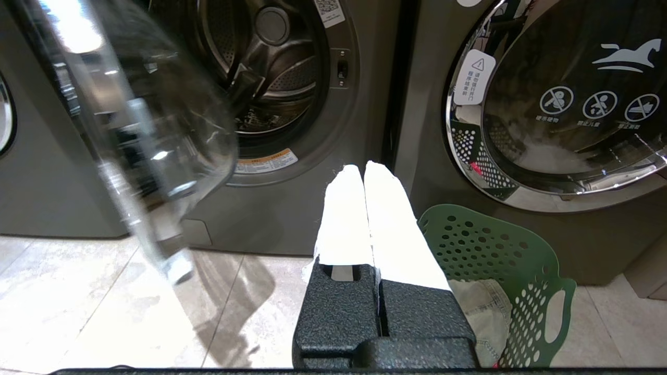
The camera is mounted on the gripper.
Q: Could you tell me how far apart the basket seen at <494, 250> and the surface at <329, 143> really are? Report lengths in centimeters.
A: About 45.5 centimeters
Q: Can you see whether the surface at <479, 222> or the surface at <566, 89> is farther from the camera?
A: The surface at <479, 222>
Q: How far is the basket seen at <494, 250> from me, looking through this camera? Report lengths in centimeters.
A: About 78.2 centimeters
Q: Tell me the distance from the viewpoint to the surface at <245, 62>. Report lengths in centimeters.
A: About 118.8 centimeters
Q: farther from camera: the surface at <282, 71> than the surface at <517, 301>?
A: Yep
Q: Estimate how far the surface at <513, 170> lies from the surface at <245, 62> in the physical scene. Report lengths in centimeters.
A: About 92.1 centimeters
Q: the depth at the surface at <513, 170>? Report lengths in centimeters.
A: About 74.0 centimeters
